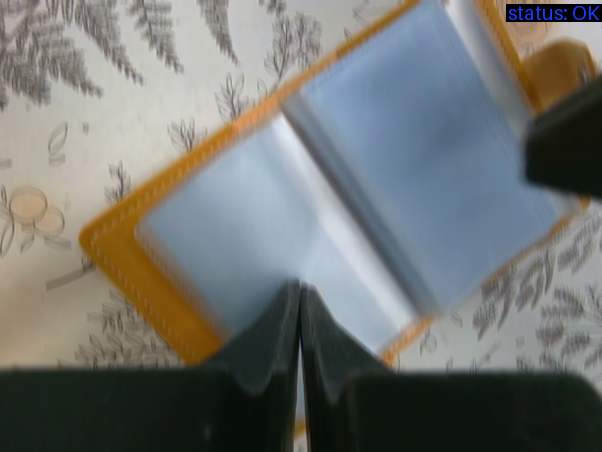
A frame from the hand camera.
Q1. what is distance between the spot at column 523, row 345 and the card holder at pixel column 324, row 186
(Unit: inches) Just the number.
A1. 4.6

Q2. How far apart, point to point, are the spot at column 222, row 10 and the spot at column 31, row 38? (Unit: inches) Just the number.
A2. 2.2

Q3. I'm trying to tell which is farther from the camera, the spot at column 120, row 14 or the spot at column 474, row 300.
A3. spot at column 474, row 300

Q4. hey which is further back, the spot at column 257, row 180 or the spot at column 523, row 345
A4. spot at column 523, row 345

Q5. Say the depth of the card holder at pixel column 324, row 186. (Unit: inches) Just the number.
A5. 5.8

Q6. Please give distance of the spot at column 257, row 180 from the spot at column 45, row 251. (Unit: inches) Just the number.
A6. 2.7

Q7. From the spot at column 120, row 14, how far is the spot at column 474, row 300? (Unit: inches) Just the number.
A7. 6.4

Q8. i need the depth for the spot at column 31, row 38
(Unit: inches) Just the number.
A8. 5.0

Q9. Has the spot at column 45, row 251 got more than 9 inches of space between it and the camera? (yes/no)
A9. no

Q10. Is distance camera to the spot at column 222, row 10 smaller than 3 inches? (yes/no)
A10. no

